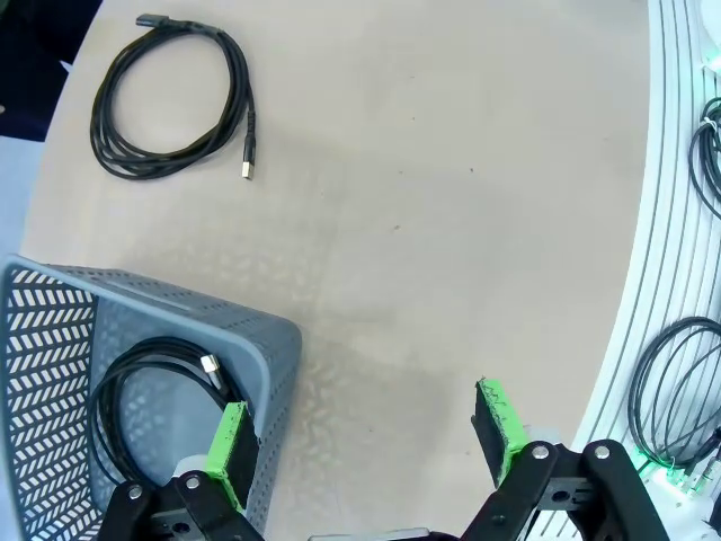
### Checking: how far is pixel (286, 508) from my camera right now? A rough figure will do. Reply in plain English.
333 millimeters.

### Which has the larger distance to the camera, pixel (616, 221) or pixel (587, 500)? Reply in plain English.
Pixel (616, 221) is further.

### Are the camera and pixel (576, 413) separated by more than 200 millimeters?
yes

